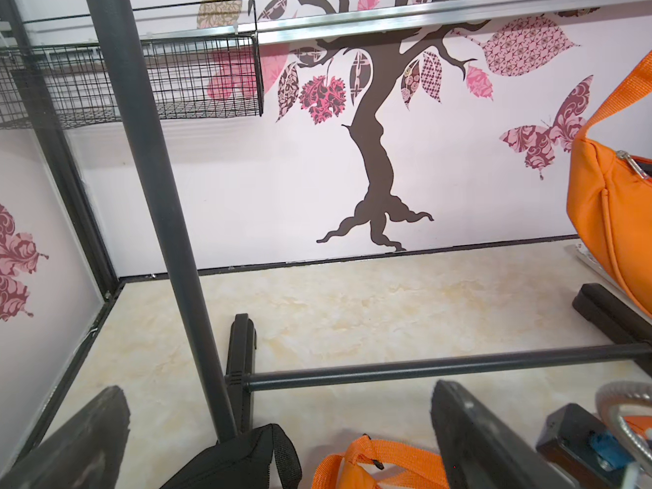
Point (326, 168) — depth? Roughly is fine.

647 mm

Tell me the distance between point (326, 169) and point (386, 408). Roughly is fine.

391 mm

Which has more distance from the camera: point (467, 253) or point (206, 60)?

Point (467, 253)

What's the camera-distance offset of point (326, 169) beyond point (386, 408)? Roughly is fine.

189 mm

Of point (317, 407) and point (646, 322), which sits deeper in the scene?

Point (646, 322)

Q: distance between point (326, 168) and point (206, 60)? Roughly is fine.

282 mm

